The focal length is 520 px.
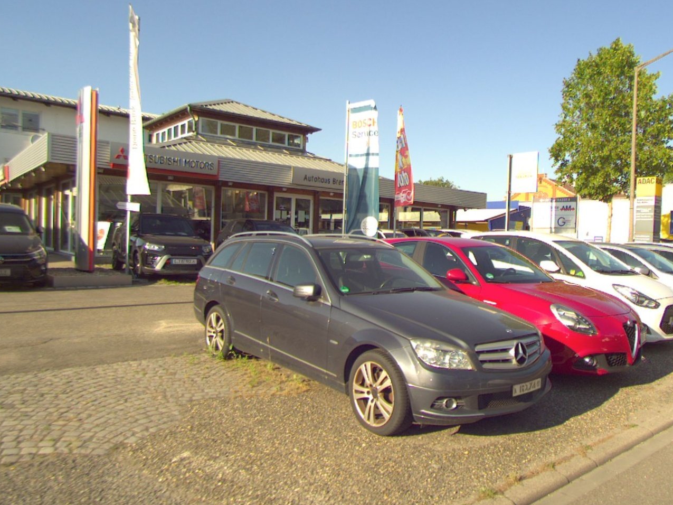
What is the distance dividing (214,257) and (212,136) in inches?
737

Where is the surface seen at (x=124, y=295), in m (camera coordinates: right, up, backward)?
(-4.14, -0.81, -10.54)

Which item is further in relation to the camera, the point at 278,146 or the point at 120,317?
the point at 278,146

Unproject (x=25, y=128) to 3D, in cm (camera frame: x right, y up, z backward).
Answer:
(-1897, 732, -3337)

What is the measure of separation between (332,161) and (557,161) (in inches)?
740

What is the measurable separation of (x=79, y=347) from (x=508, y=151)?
2080 cm

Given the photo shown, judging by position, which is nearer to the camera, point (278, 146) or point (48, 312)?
point (48, 312)

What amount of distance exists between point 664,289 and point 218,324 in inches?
240

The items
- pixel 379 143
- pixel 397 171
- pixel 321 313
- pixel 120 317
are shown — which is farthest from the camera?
pixel 397 171

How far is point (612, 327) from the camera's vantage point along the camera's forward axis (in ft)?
17.0

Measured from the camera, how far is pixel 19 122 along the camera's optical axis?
2993cm

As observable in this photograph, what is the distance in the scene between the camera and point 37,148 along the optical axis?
15901 millimetres

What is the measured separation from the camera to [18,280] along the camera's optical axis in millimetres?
10595

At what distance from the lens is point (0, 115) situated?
29.5 m

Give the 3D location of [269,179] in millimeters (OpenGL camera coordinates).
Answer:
(-2316, 2452, -18625)

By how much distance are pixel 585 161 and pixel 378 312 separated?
34952mm

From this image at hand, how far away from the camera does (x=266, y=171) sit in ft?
60.8

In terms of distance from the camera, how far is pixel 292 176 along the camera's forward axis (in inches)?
748

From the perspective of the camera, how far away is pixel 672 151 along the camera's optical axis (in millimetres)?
31669

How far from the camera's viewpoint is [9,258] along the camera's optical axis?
34.3ft

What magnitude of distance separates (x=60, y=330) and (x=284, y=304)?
3.77m

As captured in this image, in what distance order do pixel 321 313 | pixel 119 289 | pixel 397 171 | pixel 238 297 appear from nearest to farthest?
pixel 321 313 → pixel 238 297 → pixel 119 289 → pixel 397 171
